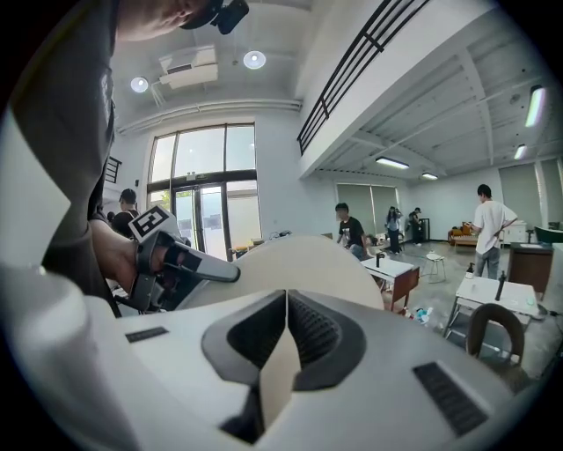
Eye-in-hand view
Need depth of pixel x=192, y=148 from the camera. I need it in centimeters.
approximately 325.5 centimeters
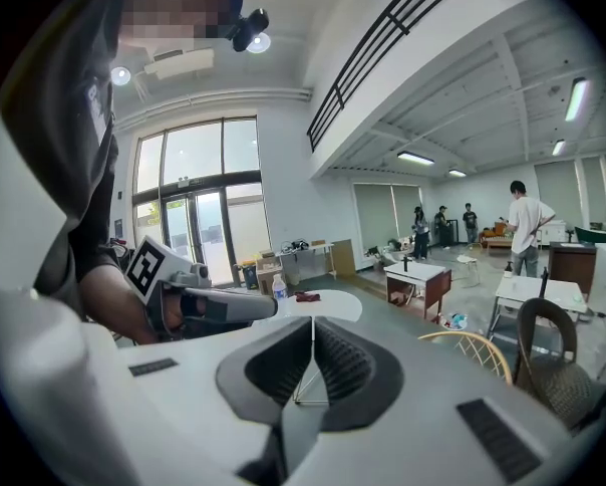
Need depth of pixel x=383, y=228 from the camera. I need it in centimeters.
approximately 432.9 centimeters
